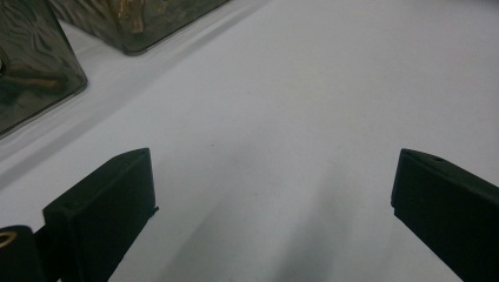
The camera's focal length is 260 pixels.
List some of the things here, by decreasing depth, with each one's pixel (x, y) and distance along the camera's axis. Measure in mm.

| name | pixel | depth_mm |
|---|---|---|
| transparent plastic container | [132, 27] | 183 |
| transparent plastic container | [39, 68] | 147 |

